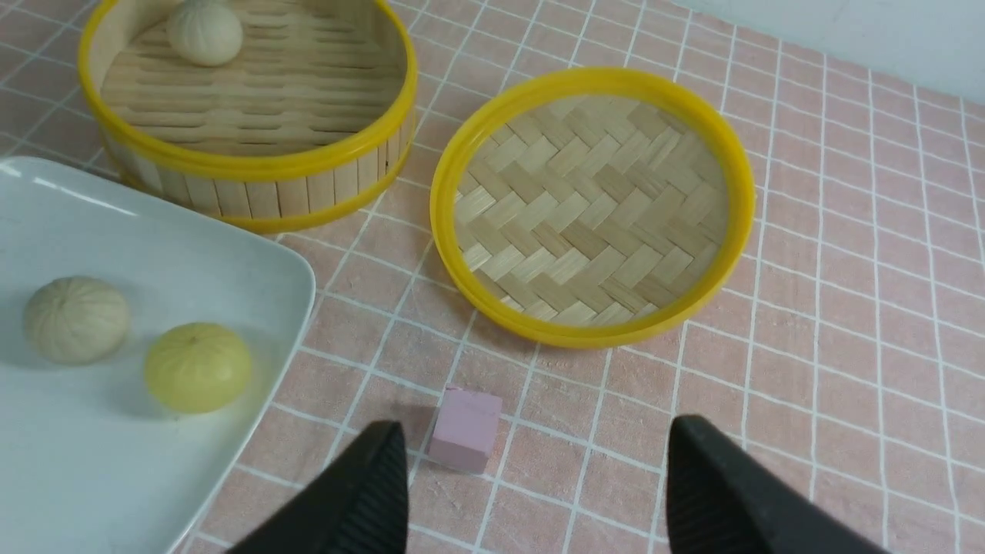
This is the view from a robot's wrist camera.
Is the shallow yellow-rimmed tray at <592, 204> narrow enough for gripper fingers that max out at 0.33 meters? Return JSON.
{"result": true}
the move from the white plate at <92, 476> to the small pink cube at <465, 428> in camera left/right, up/down, forward/back? (in m) Positive means right and up and forward. Return JSON.
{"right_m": 0.200, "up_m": 0.022, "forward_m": 0.015}
Compared with the steamer basket at <253, 166>, is the shallow yellow-rimmed tray at <592, 204> further right or left in the photo? Return JSON.
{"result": "right"}
Which way, up or down in the image, would the steamer basket at <253, 166> have to slide to end up at the yellow bun at <197, 367>? Return JSON.
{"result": "down"}
For the yellow bun at <197, 367> to reach the location of the beige bun at <77, 319>, what distances along the camera's left/right, up/down and forward/back are needed? (in m) Positive means right and up and forward. Return JSON.
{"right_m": -0.070, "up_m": 0.026, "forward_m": 0.008}
The beige bun at <77, 319> stays where it is. Does the shallow yellow-rimmed tray at <592, 204> need to move up or down in the image to get there? Return JSON.
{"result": "down"}
